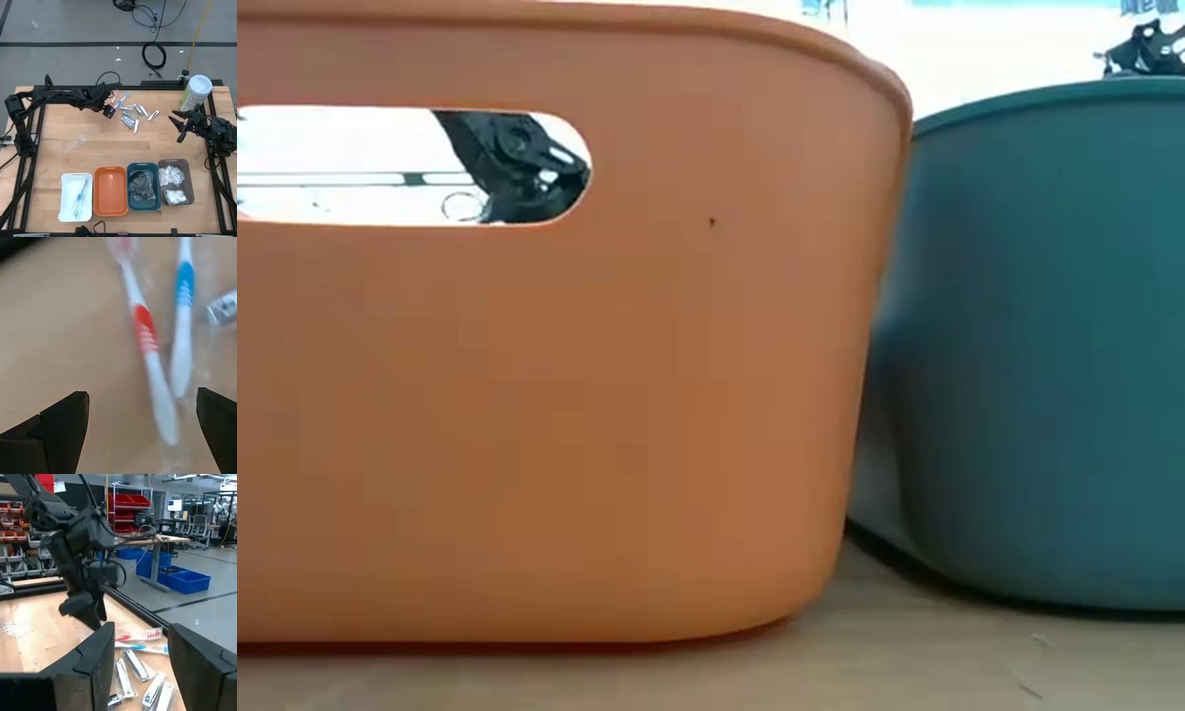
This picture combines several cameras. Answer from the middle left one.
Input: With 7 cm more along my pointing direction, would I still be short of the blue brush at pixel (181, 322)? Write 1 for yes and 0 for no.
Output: 0
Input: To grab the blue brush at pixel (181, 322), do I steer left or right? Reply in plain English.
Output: For alignment with the blue brush at pixel (181, 322), the direction of travel is right.
